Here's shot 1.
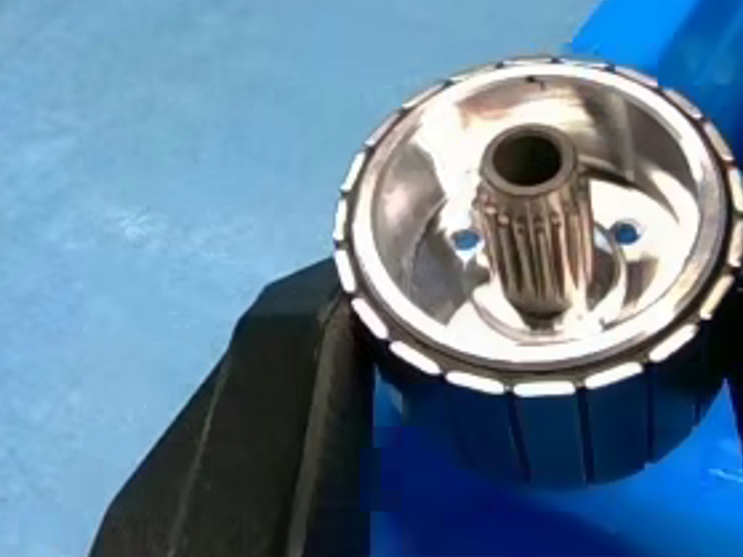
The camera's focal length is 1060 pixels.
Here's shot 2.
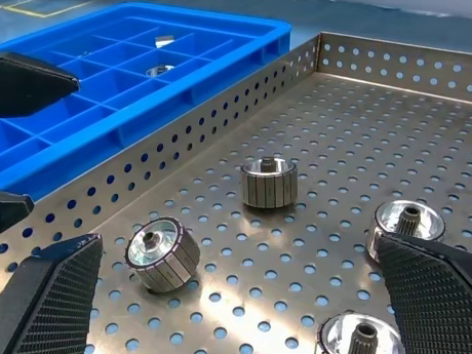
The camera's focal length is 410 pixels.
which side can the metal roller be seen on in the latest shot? left
